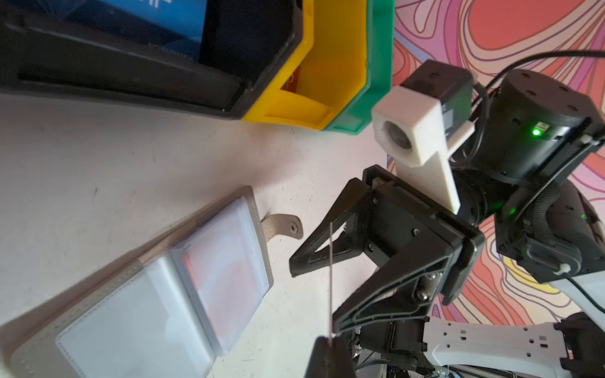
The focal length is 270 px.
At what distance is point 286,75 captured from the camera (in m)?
0.172

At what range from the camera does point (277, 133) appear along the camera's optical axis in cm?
27.6

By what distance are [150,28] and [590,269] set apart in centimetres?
36.7

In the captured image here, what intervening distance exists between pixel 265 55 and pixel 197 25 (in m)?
0.043

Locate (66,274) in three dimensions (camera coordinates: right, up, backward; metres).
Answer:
(-0.109, -0.038, -0.135)

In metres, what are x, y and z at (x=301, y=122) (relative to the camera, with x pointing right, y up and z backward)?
(0.000, 0.055, -0.245)

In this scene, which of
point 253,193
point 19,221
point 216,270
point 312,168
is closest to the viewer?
point 19,221

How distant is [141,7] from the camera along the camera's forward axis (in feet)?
0.465

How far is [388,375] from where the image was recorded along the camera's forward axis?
0.834 meters

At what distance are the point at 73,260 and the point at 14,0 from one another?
0.099 meters

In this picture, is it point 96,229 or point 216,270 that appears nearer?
point 96,229

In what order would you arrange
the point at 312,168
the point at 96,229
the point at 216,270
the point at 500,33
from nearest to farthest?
the point at 96,229
the point at 216,270
the point at 312,168
the point at 500,33

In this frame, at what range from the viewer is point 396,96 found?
5.59 inches

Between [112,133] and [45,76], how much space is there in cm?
5.1

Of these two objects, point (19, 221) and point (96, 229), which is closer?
point (19, 221)

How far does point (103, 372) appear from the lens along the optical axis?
5.76 inches

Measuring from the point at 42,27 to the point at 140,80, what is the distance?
35mm

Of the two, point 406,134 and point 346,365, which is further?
point 406,134

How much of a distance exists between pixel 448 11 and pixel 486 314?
2.440ft

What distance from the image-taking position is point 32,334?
12.6 centimetres

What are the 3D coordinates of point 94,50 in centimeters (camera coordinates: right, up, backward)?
(-7.1, 4.5, -10.3)

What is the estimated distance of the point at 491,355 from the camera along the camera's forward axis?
36.8cm

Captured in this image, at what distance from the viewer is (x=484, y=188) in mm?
216
